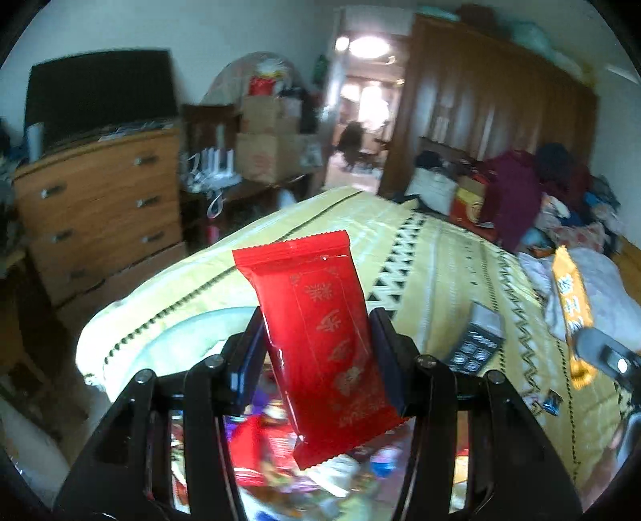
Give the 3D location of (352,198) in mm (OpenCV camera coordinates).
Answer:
(177, -274, 1184)

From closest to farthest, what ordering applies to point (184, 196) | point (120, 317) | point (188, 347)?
point (188, 347)
point (120, 317)
point (184, 196)

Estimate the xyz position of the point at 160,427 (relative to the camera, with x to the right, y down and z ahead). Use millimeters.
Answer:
(-47, 52, 49)

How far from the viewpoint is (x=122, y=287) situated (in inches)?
33.52

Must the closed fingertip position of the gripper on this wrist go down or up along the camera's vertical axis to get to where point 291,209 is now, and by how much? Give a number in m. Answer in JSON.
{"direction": "up", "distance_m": 0.205}

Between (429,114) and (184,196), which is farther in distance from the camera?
(429,114)

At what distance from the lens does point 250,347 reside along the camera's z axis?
84mm

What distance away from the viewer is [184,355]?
0.268m

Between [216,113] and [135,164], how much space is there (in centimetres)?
81.1

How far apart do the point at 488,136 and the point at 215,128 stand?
208.3 cm

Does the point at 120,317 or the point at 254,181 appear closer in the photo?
the point at 120,317

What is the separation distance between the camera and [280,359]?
9.8 centimetres

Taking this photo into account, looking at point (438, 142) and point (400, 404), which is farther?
point (438, 142)

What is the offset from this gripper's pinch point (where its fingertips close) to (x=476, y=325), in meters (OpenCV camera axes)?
(0.238, 0.071, 0.168)

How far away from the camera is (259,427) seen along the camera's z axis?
0.630ft

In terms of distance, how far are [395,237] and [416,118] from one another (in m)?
1.460

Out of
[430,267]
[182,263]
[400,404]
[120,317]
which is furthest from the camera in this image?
[430,267]

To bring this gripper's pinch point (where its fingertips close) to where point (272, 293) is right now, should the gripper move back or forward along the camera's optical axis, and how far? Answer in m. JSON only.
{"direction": "back", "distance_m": 0.022}

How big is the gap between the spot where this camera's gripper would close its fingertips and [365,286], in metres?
0.517

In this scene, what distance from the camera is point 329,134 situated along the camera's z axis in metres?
2.315

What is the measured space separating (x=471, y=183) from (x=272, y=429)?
1801 mm

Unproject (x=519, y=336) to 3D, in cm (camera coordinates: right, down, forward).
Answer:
(63.9, 25.8, 54.3)

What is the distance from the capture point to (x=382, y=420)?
3.61 inches

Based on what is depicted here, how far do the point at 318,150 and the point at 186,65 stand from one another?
4.331ft

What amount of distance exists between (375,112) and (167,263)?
242.3 centimetres

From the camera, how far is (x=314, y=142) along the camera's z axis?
1953mm

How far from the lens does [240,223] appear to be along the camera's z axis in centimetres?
142.8
